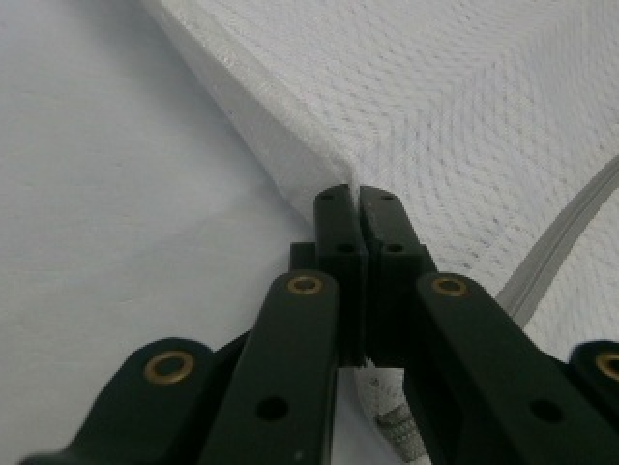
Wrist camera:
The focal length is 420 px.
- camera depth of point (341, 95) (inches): 6.3
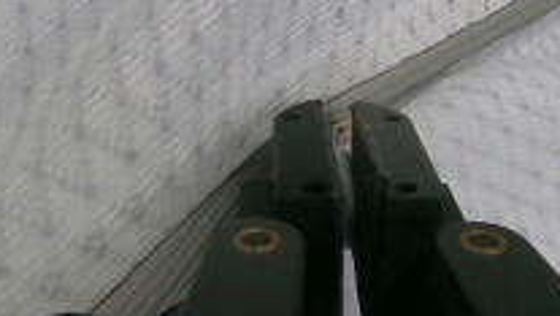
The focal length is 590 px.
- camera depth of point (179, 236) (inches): 4.2
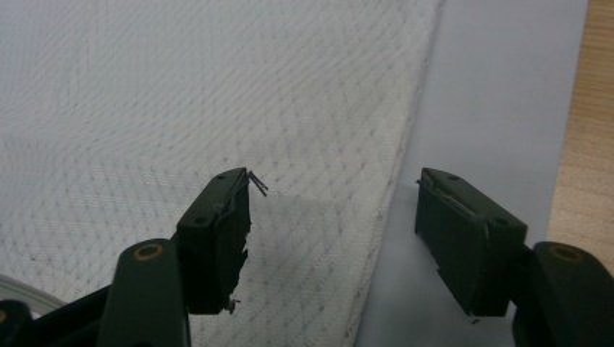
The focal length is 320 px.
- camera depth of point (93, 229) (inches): 5.8
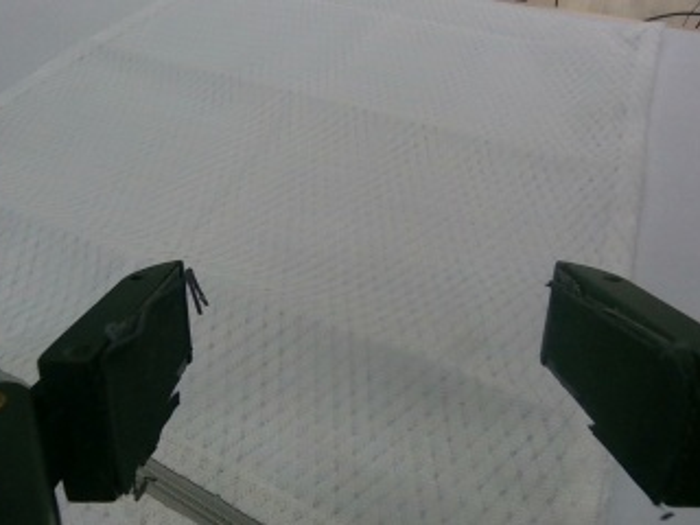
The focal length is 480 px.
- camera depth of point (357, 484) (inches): 6.0
